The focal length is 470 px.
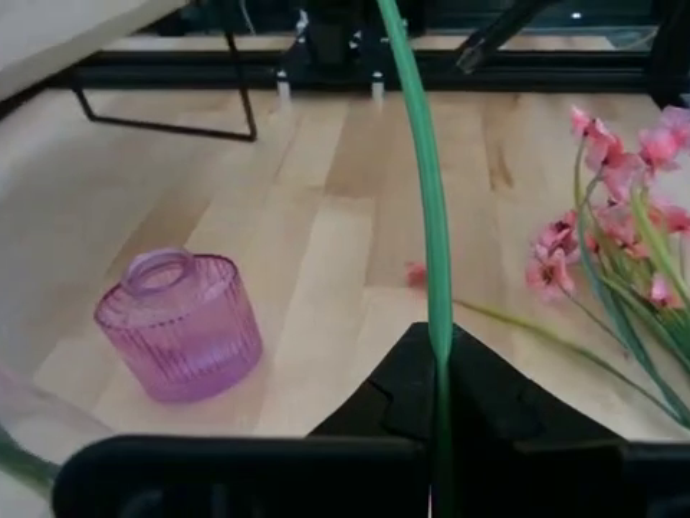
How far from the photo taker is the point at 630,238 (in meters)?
0.28

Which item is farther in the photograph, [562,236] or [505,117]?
[505,117]

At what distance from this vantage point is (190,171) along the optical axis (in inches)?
17.20

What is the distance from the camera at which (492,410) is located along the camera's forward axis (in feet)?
0.21

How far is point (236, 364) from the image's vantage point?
0.862 ft

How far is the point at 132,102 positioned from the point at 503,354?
495 millimetres

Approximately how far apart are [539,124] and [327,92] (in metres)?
0.23

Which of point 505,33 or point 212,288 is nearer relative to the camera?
point 212,288

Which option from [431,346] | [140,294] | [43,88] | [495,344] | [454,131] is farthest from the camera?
[43,88]

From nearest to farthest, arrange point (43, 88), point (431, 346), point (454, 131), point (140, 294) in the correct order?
point (431, 346) < point (140, 294) < point (454, 131) < point (43, 88)

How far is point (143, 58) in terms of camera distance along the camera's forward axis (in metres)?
0.59

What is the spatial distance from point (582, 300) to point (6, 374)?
35.7 centimetres

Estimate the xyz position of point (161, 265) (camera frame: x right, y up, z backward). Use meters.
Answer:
(-0.089, -0.003, -0.232)

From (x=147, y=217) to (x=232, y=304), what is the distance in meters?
0.19

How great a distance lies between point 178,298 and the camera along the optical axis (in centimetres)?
22.3

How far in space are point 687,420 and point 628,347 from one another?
0.147ft

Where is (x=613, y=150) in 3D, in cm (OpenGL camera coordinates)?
(15.2, 6.1, -25.4)

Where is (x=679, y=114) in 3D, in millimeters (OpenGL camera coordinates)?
(209, 90, -276)

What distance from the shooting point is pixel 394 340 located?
0.28 meters

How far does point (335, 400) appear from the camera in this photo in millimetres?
256

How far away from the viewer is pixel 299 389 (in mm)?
263

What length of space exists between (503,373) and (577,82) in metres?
0.52

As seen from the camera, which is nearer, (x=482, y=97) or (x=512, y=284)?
(x=512, y=284)
